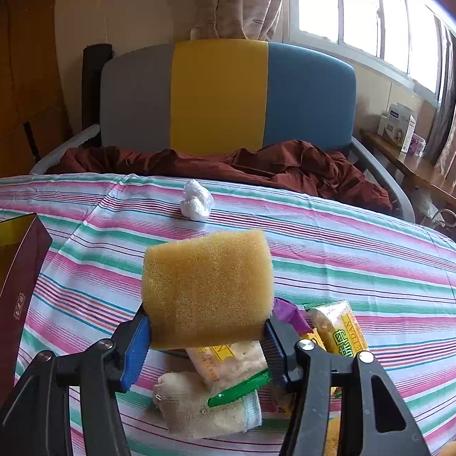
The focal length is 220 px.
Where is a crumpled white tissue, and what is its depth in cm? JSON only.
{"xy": [196, 199], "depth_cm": 28.3}
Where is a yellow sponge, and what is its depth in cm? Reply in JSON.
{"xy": [206, 287], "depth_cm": 9.9}
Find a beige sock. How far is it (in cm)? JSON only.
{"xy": [209, 410], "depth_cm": 11.3}
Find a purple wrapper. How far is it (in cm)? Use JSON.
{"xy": [289, 313], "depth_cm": 15.8}
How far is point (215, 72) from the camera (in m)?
0.621
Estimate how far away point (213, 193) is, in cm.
34.5
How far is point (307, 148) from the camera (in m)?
0.447
